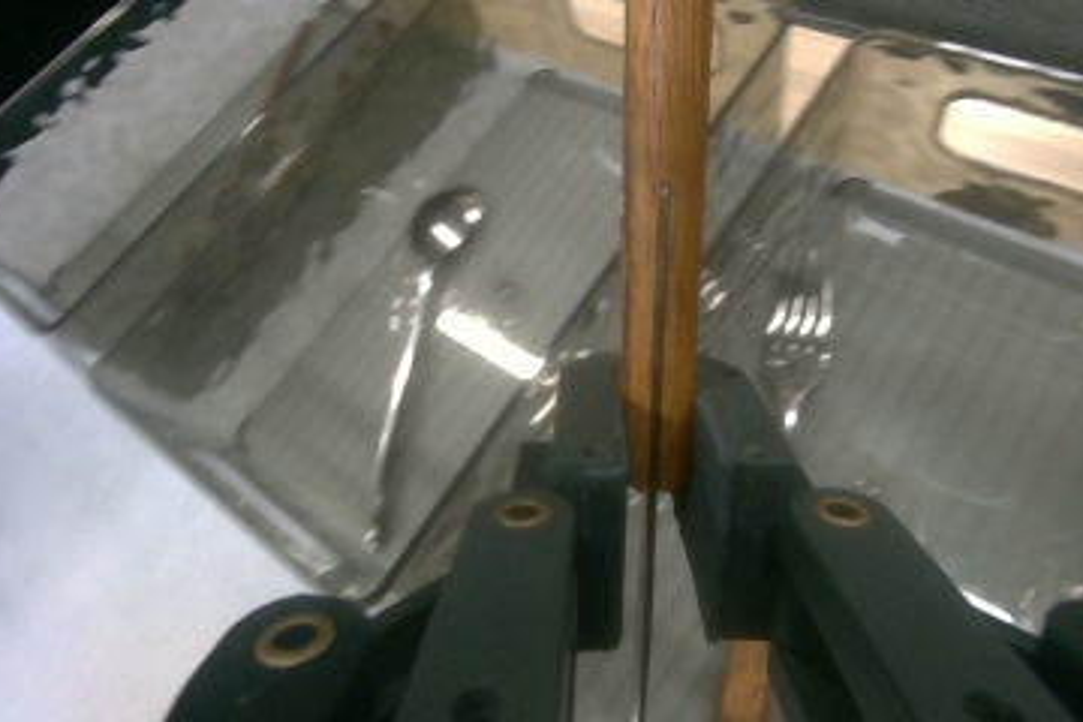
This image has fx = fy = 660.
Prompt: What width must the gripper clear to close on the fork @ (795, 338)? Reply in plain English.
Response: Just about 2.5 centimetres.

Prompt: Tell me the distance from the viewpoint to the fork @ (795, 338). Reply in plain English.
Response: The camera is 26.9 centimetres from the fork @ (795, 338).

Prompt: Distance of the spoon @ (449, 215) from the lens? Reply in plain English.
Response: It's 33.4 centimetres away.

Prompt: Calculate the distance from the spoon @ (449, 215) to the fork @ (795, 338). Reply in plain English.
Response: It's about 18.1 centimetres.

